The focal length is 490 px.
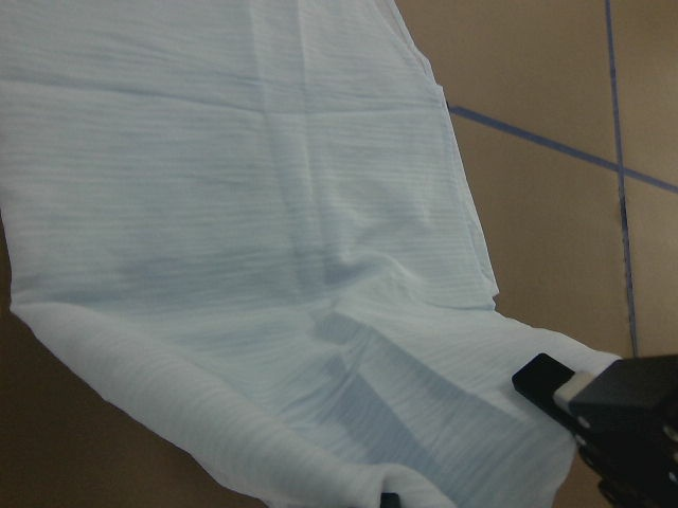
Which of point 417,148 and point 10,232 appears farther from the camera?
point 417,148

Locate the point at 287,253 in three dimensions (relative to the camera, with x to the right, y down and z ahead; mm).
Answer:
(-39, -3, 368)

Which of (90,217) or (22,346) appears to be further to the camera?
(90,217)

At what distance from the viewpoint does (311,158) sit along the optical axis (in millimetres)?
396

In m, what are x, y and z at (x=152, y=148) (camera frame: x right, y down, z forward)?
(-0.128, -0.074, 0.335)

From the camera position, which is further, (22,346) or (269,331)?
(269,331)

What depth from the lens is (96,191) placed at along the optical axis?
31.5 cm

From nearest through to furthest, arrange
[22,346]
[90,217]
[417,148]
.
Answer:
[22,346]
[90,217]
[417,148]

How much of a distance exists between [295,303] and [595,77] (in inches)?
19.68

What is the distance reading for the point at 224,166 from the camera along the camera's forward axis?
1.178 feet

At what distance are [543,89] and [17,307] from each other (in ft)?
1.785

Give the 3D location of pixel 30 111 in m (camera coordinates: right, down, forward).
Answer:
(-0.191, -0.090, 0.303)

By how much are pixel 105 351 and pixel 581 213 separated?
0.496 meters

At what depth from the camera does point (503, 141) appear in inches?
20.04

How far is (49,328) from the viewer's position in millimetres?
275

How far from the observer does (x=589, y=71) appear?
1.986 ft

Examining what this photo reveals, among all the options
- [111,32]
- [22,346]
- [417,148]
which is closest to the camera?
[22,346]

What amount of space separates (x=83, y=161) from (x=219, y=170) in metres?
0.088

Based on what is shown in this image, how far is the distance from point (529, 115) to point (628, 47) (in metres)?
0.255

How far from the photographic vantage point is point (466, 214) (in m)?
0.465

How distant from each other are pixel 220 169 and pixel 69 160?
97mm

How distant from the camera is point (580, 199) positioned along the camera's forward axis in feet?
1.807

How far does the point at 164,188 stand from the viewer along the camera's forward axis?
335 millimetres
